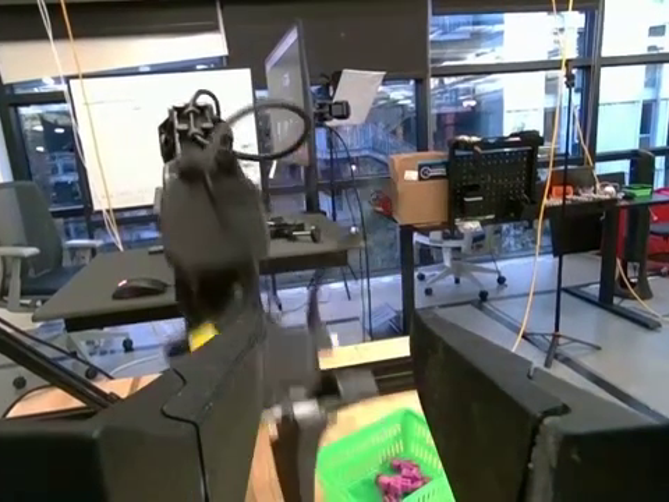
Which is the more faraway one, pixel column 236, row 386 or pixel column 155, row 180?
pixel column 155, row 180
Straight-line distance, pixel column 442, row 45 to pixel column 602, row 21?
1.47 m
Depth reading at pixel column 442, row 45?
3.71 m
